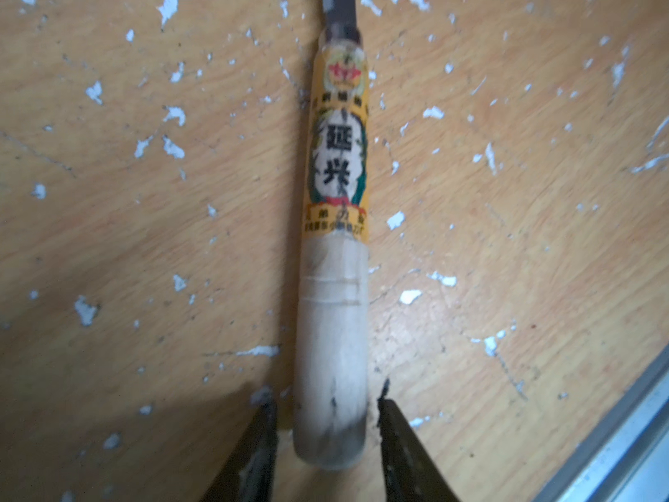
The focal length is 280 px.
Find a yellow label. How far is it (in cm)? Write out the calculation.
Location: (333, 210)
Edge pixels: (335, 230), (340, 41)
Apparent span = √((340 − 335)² + (230 − 41)²) = 189 px
Actual span ≈ 6.3 cm
Distance = focal length × actual span / apparent span = 280 × 6.3 / 189 = 9.3 cm
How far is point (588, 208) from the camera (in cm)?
13.6
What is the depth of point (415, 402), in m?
0.109
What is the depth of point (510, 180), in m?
0.128
